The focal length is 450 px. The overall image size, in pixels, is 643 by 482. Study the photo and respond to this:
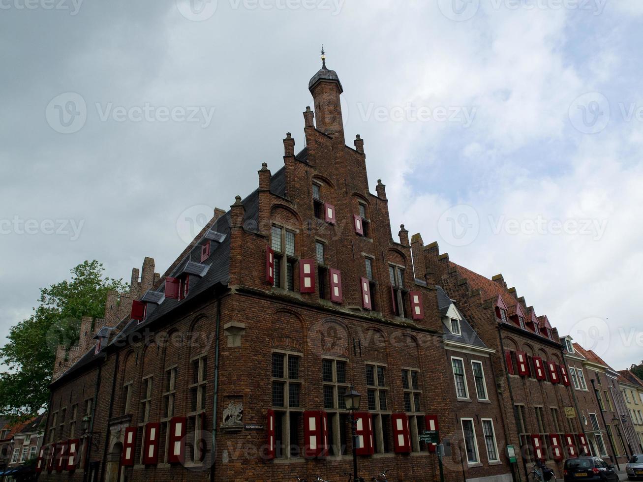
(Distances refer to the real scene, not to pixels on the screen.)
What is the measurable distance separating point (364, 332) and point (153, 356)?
30.3 feet

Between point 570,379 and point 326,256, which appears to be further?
point 570,379

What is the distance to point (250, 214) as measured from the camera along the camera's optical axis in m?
21.0

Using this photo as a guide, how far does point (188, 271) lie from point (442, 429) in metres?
13.2

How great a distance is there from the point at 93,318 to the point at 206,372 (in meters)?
26.0

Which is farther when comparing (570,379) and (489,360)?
(570,379)

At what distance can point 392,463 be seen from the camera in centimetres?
1767

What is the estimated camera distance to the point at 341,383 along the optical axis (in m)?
17.3

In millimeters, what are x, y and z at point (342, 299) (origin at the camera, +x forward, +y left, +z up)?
(18781, -861, -2429)

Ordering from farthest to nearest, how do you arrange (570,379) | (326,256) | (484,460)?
(570,379), (484,460), (326,256)

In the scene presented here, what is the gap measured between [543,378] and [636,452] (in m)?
22.2

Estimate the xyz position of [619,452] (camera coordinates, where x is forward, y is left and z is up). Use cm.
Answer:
(3797, -2507, -1780)

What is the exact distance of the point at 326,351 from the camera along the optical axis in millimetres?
17359

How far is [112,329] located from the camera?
27.4m

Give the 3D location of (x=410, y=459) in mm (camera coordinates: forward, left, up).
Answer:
(18359, -3607, -8886)

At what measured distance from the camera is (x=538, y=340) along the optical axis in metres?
33.6

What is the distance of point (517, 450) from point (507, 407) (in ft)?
7.44

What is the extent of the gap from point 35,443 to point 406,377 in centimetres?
5529

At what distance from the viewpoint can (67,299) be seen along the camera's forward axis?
1471 inches

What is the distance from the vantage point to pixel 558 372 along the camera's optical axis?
110 ft

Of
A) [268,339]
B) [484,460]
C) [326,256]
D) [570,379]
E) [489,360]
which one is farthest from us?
[570,379]

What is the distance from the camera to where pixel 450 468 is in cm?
2023

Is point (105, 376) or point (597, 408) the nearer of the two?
point (105, 376)
